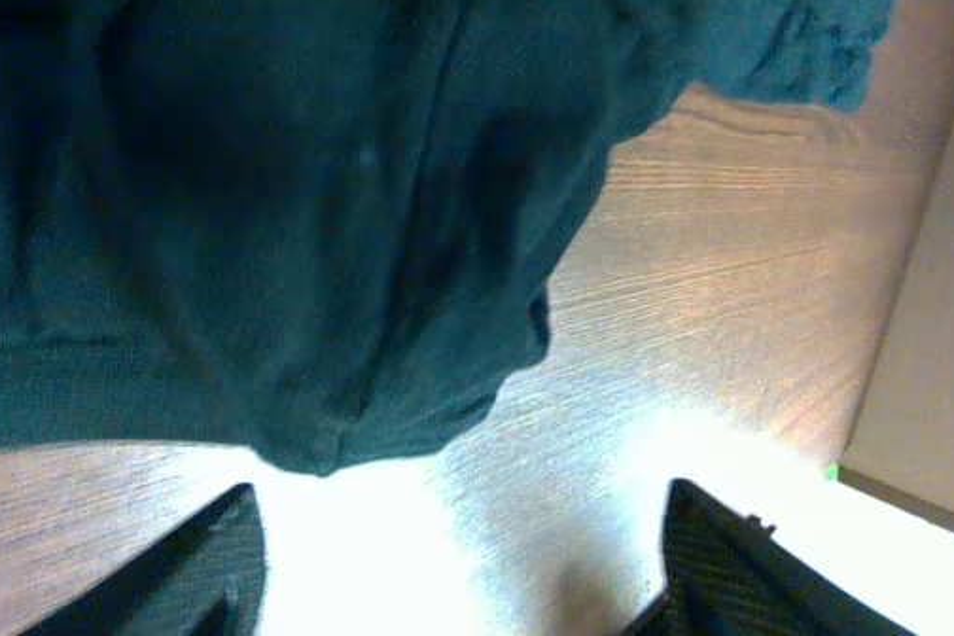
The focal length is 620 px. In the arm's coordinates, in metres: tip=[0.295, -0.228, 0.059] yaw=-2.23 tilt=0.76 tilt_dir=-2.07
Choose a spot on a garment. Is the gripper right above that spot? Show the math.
Garment: at (231, 163)
Where the gripper would land: (344, 429)
Gap right in the image ~ -0.014 m
Gap up in the image ~ 0.051 m
Image right, in the arm's axes = (cos(yaw), sin(yaw)) = (cos(-2.23), sin(-2.23)) = (-0.612, -0.790)
Image up, in the arm's axes = (-sin(yaw), cos(yaw)) = (0.790, -0.612)
Move = gap right * image right + gap up * image up = -0.014 * (-0.612, -0.790) + 0.051 * (0.790, -0.612) = (0.049, -0.020) m
Target = tip + move = (0.295, -0.228) + (0.049, -0.020) = (0.344, -0.248) m
Length of the move = sqrt(0.049**2 + (-0.020)**2) = 0.053 m
Lined up (within 0.02 m)? 0.053 >= 0.02, so no
